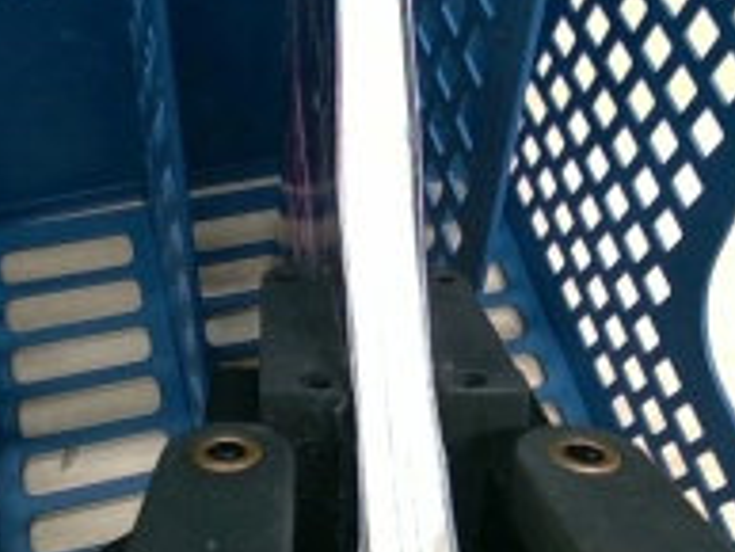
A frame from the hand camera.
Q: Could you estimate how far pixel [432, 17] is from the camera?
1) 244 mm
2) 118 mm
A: 1) 244 mm
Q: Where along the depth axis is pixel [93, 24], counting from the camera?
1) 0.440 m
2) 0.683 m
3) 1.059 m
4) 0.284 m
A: 4) 0.284 m
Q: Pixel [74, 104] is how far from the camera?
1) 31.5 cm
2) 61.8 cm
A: 1) 31.5 cm
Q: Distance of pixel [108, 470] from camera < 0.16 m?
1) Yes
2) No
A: 2) No
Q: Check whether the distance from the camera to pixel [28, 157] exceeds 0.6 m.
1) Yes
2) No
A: 2) No
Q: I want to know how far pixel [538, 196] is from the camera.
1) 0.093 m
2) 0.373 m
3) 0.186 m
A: 2) 0.373 m
